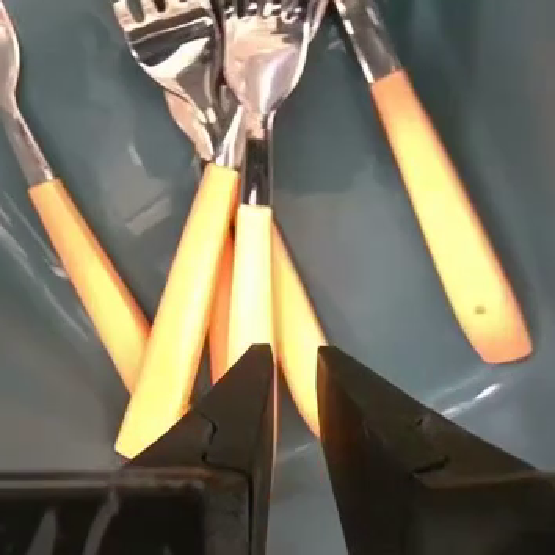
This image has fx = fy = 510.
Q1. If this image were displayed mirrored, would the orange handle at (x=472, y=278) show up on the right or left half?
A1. left

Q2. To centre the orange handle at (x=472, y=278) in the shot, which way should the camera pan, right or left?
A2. right

